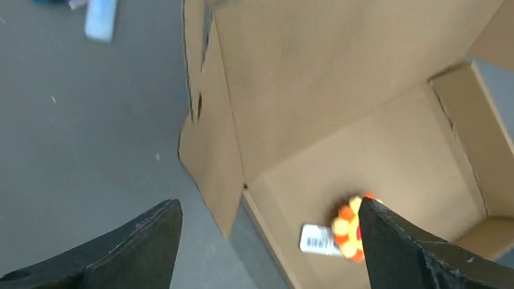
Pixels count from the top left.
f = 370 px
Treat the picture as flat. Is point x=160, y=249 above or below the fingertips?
In the picture, point x=160, y=249 is below the fingertips.
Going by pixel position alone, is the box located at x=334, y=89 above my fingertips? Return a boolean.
True.
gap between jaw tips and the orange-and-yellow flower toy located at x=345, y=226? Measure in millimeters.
230 millimeters in a straight line.
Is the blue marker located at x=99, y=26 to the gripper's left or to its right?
Pretty sure it's left.
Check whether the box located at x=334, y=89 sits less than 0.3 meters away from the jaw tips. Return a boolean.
true
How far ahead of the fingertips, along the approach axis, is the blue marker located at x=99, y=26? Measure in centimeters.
22.7 centimeters or so.
